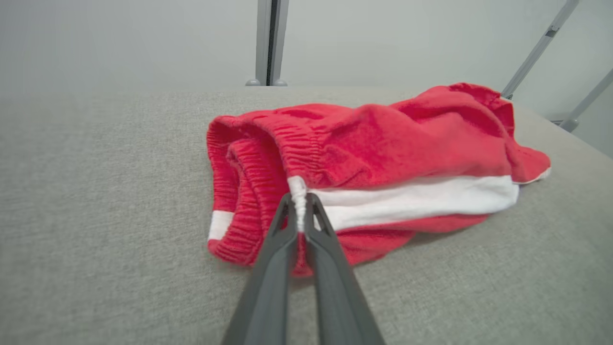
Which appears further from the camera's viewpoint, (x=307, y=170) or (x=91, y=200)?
(x=91, y=200)

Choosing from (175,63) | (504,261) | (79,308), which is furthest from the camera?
(175,63)

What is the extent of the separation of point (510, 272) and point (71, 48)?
745 millimetres

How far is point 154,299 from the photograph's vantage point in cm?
10.8

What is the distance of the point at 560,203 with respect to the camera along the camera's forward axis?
22.1cm

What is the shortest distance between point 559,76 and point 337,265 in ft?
5.028

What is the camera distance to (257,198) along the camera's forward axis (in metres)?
0.119

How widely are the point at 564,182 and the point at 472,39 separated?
0.719 metres

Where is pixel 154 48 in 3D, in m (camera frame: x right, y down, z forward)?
(-0.327, -0.290, 0.489)

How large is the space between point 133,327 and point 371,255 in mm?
120

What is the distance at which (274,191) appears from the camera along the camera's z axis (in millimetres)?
121

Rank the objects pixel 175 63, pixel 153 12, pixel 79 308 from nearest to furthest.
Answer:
pixel 79 308
pixel 153 12
pixel 175 63

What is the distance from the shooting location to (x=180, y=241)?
0.423 feet

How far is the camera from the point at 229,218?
13.6 cm

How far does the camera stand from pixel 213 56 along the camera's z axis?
1.778 ft

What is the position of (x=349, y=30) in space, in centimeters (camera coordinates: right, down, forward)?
(11.2, -39.7, 60.3)

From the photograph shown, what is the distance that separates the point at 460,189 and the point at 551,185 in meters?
0.186

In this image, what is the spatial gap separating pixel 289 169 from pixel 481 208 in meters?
0.134

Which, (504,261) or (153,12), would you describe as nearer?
(504,261)

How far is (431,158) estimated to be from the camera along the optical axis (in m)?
0.135

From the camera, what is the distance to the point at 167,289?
11.1 centimetres

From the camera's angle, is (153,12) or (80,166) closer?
(80,166)

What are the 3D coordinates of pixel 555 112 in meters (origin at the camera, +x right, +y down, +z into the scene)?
(1.336, -0.380, 1.194)
